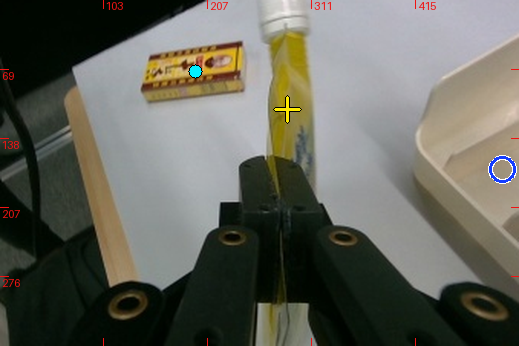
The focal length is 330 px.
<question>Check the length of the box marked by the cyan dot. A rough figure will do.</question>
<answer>12 centimeters</answer>
